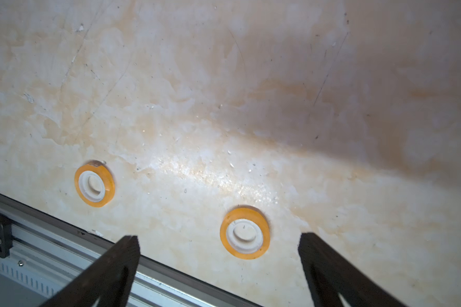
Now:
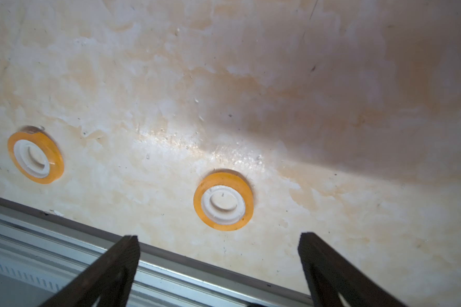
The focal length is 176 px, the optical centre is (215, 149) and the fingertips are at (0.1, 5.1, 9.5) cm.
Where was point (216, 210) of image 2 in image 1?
[238, 240]
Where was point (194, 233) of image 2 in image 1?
[216, 260]
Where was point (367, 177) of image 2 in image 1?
[362, 220]
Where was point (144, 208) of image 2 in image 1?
[175, 234]
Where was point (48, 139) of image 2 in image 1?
[107, 171]
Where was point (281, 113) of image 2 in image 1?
[293, 166]
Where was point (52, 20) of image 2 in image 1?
[132, 91]
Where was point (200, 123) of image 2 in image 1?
[231, 168]
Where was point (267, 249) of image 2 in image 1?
[280, 280]
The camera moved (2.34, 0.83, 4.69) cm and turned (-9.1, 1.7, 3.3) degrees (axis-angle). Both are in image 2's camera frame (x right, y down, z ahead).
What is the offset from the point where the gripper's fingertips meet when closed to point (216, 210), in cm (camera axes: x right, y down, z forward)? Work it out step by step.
In image 1: (238, 240)
Lens distortion: small
With the camera's turn undone = (238, 240) rotated by (9.1, -1.7, -3.3) degrees = (235, 206)
Parallax in x = 235 − 216 = 19 px
Pixels from centre = 235 − 215 = 20 px
Depth = (focal length × move right − pixels from centre × move ahead) / parallax = (176 × 2.34 − 20 × 4.69) / 19 = (411.84 − 93.8) / 19 = 318.04 / 19 = 16.7 cm
Right of the camera ≈ 0.1 cm
Down from the camera ≈ 5.4 cm
Offset = (right, down, depth) − fingertips = (0.1, 5.4, 16.7) − (0.1, 5.1, 9.5) = (0.0, 0.3, 7.2) cm
Between the fingers? no
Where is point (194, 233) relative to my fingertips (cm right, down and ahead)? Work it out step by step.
In image 1: (216, 260)
Lens distortion: small
With the camera's turn undone = (216, 260) rotated by (9.1, -1.7, -3.3) degrees = (216, 224)
Parallax in x = 216 − 194 = 22 px
Pixels from centre = 216 − 215 = 1 px
Depth = (focal length × move right − pixels from centre × move ahead) / parallax = (176 × 2.34 − 1 × 4.69) / 22 = (411.84 − 4.69) / 22 = 407.15 / 22 = 18.5 cm
Right of the camera ≈ -2.3 cm
Down from the camera ≈ 8.3 cm
Offset = (right, down, depth) − fingertips = (-2.3, 8.3, 18.5) − (0.1, 5.1, 9.5) = (-2.4, 3.2, 9.0) cm
Between the fingers? no
